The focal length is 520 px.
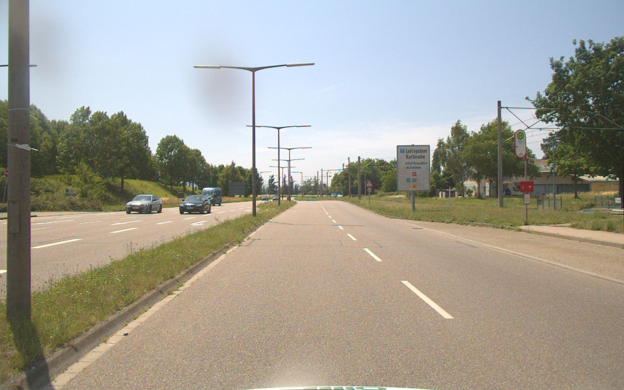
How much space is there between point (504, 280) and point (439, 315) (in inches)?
140

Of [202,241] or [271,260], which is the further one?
[202,241]

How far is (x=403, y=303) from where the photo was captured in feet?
24.8

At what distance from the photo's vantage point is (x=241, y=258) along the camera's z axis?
12.8 metres

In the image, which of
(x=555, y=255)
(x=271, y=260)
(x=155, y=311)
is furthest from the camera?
(x=555, y=255)

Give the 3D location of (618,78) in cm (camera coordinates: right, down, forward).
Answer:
(2507, -898, 4358)

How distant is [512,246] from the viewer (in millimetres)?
16440

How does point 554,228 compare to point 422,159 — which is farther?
point 422,159

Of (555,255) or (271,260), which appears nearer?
(271,260)

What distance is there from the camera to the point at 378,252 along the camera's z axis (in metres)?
14.5

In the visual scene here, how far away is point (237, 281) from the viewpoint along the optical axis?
940 cm

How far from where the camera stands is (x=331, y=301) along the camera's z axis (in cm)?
770

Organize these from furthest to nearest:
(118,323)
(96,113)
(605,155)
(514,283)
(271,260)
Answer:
1. (96,113)
2. (605,155)
3. (271,260)
4. (514,283)
5. (118,323)

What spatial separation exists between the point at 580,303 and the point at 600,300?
1.50 ft

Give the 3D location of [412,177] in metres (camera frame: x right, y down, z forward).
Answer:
(6.98, -0.99, 38.34)

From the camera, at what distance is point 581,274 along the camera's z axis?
1085 centimetres

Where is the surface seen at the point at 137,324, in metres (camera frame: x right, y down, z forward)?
(-2.10, 1.48, 6.12)

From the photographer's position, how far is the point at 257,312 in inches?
270

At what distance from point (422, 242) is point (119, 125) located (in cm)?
5783

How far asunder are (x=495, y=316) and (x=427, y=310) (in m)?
0.87

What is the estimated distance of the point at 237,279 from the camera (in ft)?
31.5

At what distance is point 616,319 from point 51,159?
250ft

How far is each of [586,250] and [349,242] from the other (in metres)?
6.99
